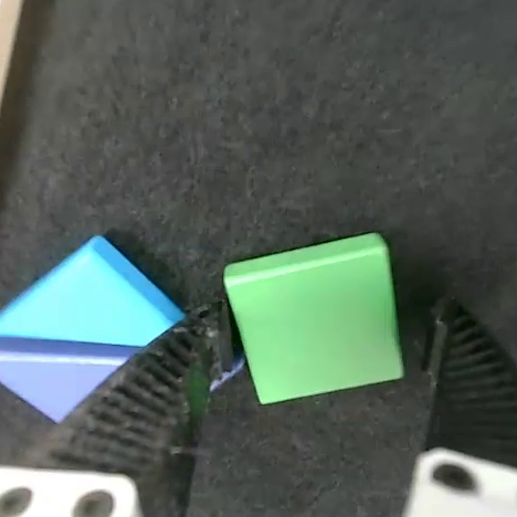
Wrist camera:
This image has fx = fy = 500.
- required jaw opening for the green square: 35 millimetres.
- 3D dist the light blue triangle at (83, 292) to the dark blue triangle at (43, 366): 21 millimetres.
